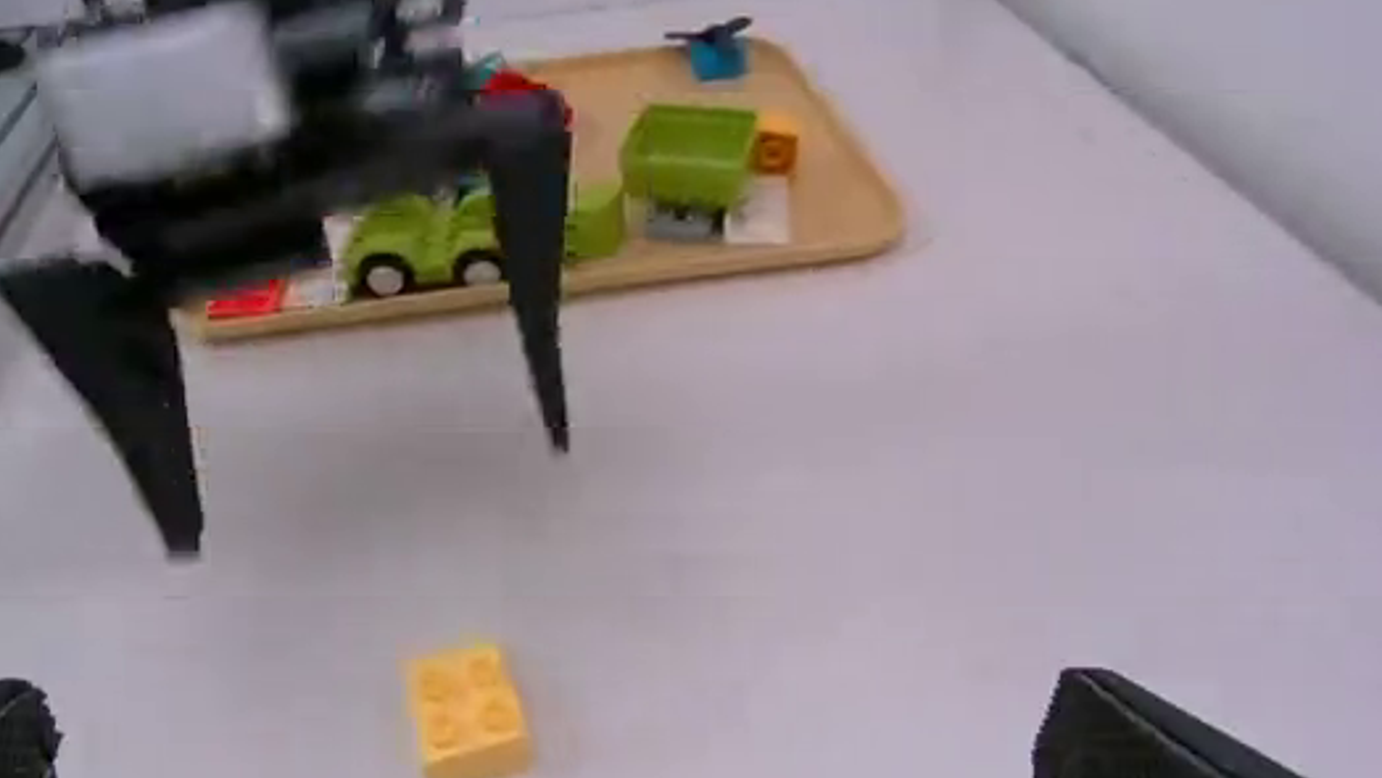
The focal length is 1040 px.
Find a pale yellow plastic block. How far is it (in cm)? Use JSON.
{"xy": [465, 700], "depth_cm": 31.8}
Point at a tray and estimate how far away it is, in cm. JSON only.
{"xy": [845, 209], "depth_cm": 54.7}
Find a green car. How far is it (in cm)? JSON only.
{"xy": [412, 243], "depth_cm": 50.8}
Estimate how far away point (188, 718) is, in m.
0.342
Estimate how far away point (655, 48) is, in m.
0.715
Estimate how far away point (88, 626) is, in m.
0.376
